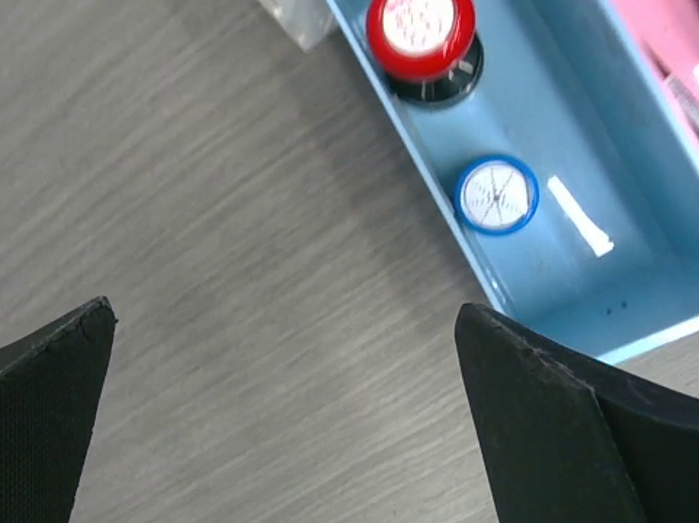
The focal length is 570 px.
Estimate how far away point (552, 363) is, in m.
0.101
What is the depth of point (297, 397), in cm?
28.0
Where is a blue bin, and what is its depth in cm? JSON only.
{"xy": [568, 102], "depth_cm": 23.8}
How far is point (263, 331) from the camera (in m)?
0.282
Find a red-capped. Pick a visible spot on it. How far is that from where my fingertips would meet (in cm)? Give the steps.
Where the fingertips would meet: at (290, 314), depth ≈ 14.9 cm
Red-capped: at (420, 16), depth ≈ 17.9 cm
Ahead = object depth - fingertip depth = 17.9 - 14.9 = 3.0 cm
Right of the fingertips ≈ 4.0 cm
Down from the fingertips ≈ -9.0 cm
Straight-line distance = √(ahead² + right² + down²) = √(3.0² + 4.0² + (-9.0)²) = 10.3 cm
